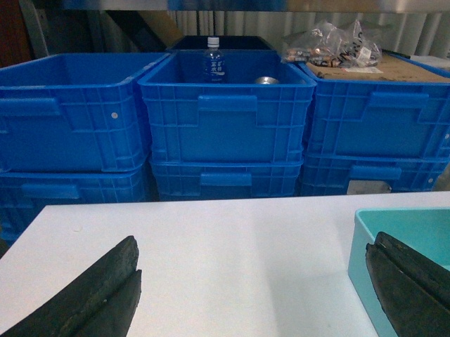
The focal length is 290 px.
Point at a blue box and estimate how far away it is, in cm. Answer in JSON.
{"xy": [363, 119], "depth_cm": 56.5}
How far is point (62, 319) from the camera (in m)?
0.064
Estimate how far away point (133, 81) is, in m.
0.490
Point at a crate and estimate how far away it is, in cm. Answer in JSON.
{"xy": [240, 121], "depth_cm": 52.5}
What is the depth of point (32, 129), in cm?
48.3
